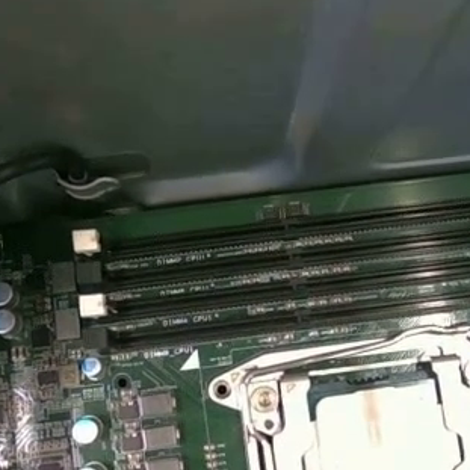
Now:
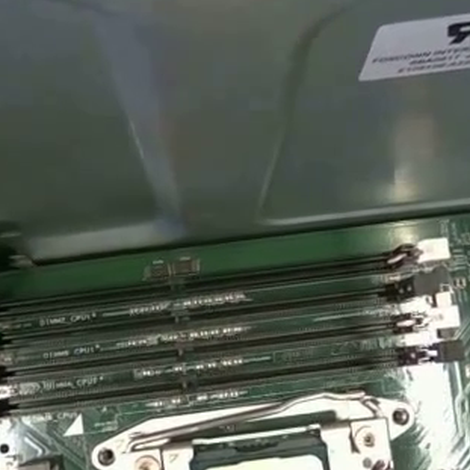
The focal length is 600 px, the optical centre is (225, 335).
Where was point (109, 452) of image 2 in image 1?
[224, 386]
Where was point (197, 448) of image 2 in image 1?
[313, 379]
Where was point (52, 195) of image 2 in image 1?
[203, 116]
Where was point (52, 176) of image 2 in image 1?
[216, 88]
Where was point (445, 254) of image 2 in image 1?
out of view
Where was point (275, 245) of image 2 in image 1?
[380, 190]
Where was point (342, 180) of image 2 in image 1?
[466, 110]
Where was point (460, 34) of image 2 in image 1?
out of view
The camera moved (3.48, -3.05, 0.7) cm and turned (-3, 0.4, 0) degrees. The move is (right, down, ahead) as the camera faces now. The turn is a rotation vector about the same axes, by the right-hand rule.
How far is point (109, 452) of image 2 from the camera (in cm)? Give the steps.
In image 1: (224, 386)
Lens distortion: small
Corrected for the turn = (224, 386) rotated by (3, -0.4, 0) degrees = (220, 354)
Parallax in x = 220 - 109 = 111 px
Pixels from centre = 220 - 225 = -5 px
Depth = (focal length · move right - pixels from centre · move ahead) / parallax = (600 · 3.48 - (-5) · 0.7) / 111 = (2088 - (-3.5)) / 111 = 2091.5 / 111 = 18.8 cm
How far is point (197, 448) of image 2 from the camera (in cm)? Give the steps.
In image 1: (313, 379)
Lens distortion: small
Corrected for the turn = (313, 379) rotated by (3, -0.4, 0) degrees = (309, 347)
Parallax in x = 309 - 197 = 112 px
Pixels from centre = 309 - 225 = 84 px
Depth = (focal length · move right - pixels from centre · move ahead) / parallax = (600 · 3.48 - 84 · 0.7) / 112 = (2088 - 58.8) / 112 = 2029.2 / 112 = 18.1 cm
